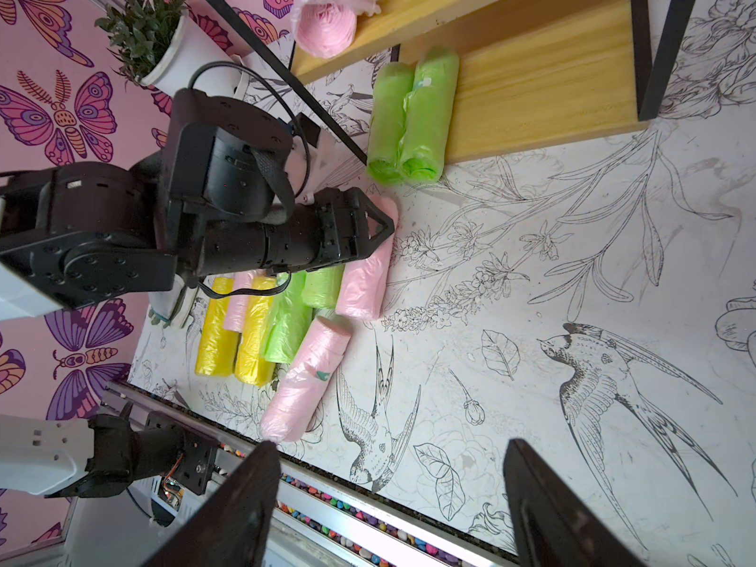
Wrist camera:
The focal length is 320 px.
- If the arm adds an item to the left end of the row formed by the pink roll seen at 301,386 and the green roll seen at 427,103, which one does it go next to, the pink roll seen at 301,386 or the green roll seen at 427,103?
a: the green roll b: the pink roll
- b: the pink roll
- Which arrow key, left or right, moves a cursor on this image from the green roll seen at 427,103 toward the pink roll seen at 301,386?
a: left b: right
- a: left
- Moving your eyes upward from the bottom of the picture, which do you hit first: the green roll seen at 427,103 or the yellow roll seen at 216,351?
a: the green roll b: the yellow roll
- b: the yellow roll
